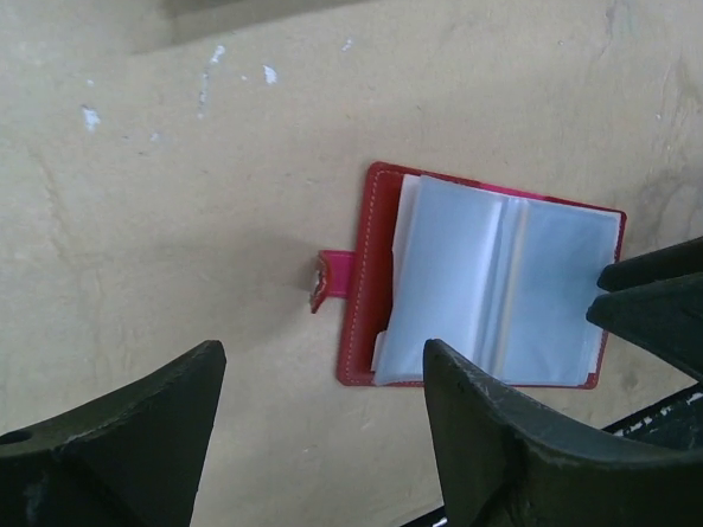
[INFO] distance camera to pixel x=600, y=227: 24.9 cm
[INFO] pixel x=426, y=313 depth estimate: 22.0 cm
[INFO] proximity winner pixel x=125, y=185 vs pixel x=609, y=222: pixel x=125, y=185
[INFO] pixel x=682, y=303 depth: 18.4 cm
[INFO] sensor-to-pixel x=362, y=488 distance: 22.9 cm
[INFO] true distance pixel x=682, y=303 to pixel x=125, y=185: 22.6 cm
